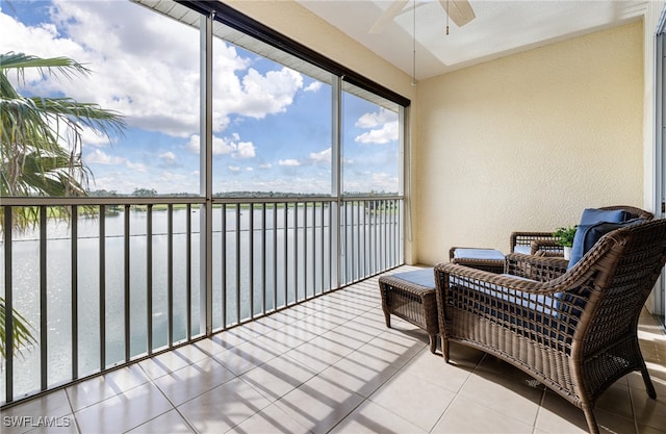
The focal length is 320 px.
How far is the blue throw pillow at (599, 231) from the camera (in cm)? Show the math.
Edge pixels: (567, 269), (643, 219)
Actual size ~ 42.5 cm
Apparent size = sqrt((643 - 567)**2 + (269 - 219)**2) = 91 px
Distance = focal length * actual size / apparent size = 320 * 42.5 / 91 = 149.5 cm
